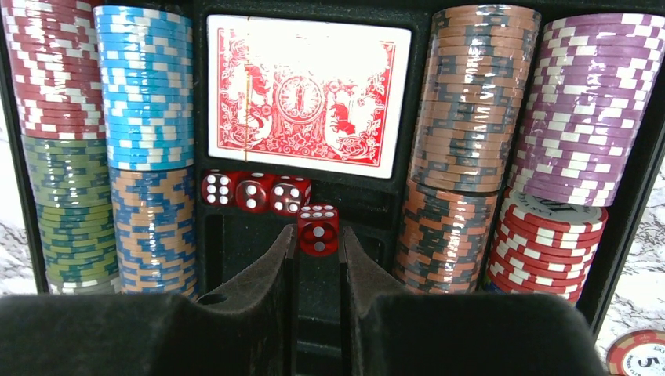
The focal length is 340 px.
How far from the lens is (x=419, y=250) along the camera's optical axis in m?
0.15

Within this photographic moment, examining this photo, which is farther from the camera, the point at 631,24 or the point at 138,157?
the point at 138,157

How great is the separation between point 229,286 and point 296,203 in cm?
8.5

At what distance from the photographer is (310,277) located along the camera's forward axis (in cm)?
20.0

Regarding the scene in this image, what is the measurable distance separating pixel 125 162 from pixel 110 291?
3.28 inches

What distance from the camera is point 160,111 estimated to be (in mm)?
148

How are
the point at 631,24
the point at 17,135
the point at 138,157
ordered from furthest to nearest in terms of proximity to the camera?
the point at 17,135 > the point at 138,157 > the point at 631,24

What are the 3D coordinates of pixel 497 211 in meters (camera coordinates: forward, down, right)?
(0.154, 0.010, 0.074)

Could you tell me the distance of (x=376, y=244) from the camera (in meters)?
0.18

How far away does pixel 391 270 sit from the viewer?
6.70 inches

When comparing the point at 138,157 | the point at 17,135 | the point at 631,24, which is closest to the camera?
the point at 631,24

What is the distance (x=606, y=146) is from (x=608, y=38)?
3.7 cm

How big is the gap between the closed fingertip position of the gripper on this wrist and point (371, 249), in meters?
0.05

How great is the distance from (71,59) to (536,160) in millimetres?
202

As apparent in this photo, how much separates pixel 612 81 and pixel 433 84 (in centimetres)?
6.0

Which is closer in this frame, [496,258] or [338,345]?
[496,258]

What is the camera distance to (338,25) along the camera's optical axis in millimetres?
144

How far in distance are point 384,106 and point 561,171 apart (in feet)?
0.24

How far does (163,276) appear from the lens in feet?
0.56

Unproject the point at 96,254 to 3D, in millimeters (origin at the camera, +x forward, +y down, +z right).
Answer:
(177, 34, -125)

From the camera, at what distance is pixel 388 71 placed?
0.15m

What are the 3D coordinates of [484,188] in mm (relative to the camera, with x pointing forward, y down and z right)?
(135, -1, 59)

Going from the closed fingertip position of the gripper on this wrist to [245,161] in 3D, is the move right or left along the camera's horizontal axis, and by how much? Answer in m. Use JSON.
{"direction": "left", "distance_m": 0.039}

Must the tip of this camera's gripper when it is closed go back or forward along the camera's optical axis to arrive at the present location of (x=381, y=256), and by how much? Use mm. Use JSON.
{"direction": "forward", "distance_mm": 30}

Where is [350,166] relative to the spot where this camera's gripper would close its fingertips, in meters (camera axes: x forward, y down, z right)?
(0.011, -0.030, 0.013)

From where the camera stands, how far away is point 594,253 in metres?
0.14

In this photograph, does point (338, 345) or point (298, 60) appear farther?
point (338, 345)
